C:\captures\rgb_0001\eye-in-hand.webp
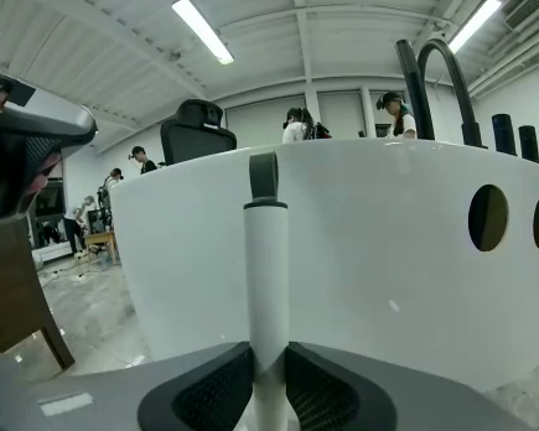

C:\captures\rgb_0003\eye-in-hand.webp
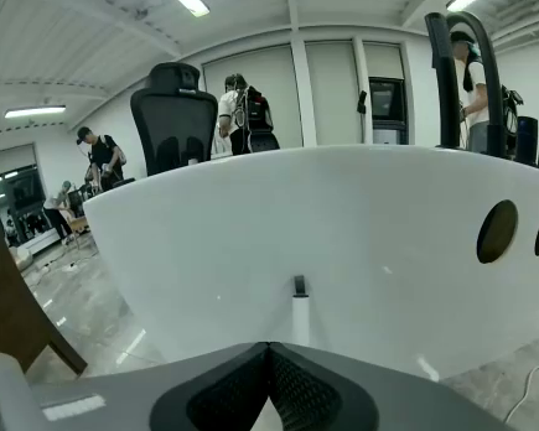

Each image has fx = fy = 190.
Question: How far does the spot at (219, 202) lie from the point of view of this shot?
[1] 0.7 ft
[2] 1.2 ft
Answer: [1]

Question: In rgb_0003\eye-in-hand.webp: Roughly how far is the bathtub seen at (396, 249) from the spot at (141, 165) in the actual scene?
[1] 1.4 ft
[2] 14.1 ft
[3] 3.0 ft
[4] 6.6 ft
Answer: [2]

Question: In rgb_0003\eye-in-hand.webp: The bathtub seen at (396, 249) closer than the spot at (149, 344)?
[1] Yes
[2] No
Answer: [1]

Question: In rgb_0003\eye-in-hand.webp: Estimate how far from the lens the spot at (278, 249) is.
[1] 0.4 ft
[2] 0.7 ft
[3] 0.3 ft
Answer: [2]

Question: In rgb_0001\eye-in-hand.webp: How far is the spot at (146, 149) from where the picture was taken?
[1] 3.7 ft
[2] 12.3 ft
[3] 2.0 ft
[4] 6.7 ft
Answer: [2]

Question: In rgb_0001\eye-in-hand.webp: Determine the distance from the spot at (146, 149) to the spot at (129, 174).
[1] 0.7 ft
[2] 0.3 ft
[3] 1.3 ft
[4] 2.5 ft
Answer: [4]

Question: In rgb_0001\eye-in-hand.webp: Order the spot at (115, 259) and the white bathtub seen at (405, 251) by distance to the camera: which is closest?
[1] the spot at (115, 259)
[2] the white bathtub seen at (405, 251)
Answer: [2]

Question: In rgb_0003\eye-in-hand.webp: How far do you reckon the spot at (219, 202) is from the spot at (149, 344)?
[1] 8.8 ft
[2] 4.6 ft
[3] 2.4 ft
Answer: [3]

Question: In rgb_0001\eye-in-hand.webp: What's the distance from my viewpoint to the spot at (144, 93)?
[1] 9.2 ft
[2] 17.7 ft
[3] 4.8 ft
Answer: [1]

